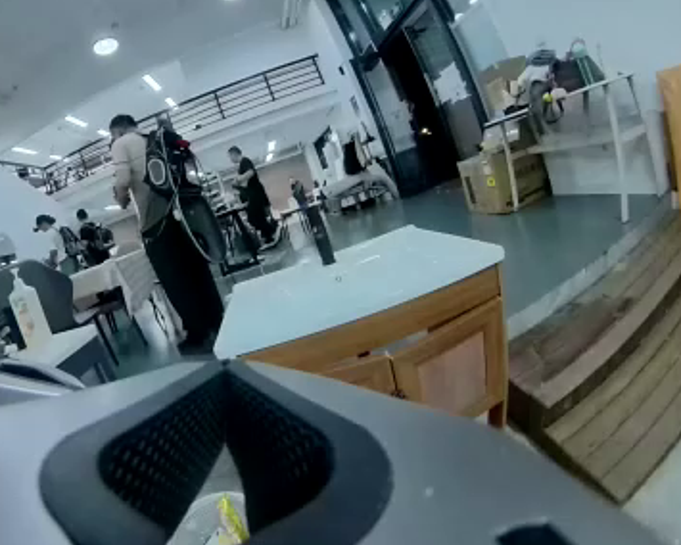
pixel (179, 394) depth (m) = 0.078
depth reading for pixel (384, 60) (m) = 4.167
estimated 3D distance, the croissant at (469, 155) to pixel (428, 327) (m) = croissant not found
